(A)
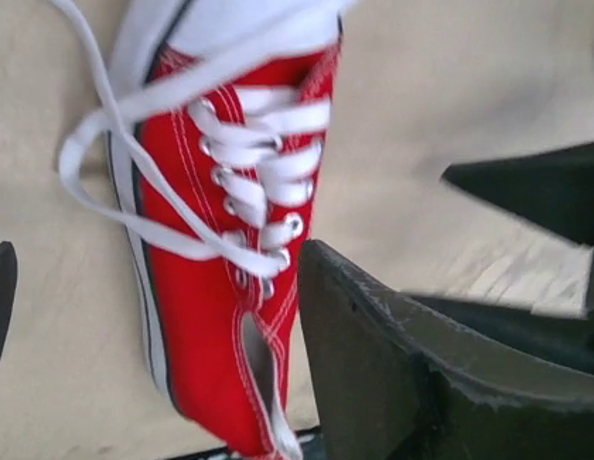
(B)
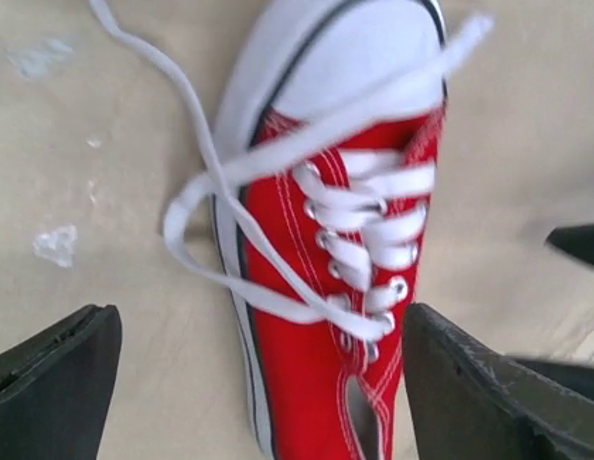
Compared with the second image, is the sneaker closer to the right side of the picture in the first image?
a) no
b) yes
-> a
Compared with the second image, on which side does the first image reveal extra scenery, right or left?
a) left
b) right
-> b
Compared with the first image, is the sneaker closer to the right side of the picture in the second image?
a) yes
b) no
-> a
